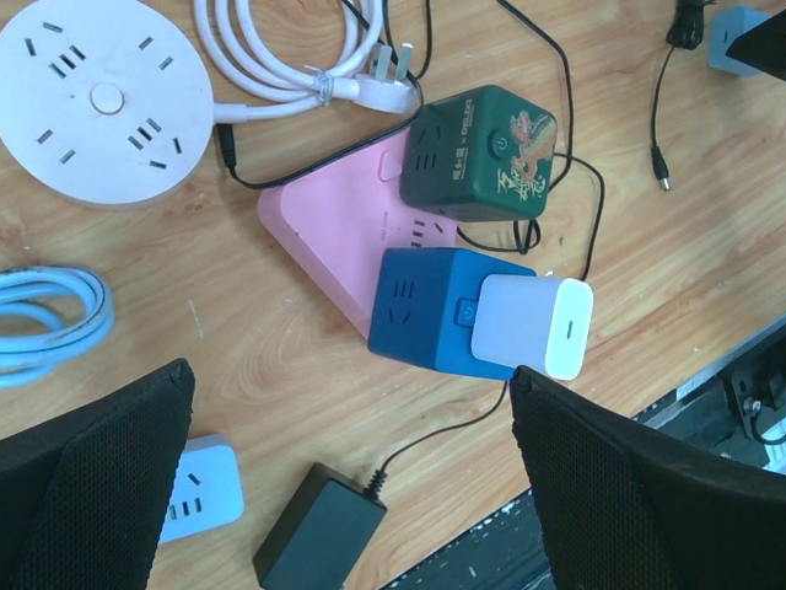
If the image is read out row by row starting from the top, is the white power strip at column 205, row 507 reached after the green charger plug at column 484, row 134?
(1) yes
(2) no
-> (1) yes
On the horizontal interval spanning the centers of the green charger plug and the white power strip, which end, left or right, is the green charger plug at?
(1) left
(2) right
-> (2) right
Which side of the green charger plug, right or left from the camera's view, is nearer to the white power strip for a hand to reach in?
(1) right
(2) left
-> (2) left
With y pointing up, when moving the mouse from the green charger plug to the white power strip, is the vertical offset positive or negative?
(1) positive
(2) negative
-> (2) negative
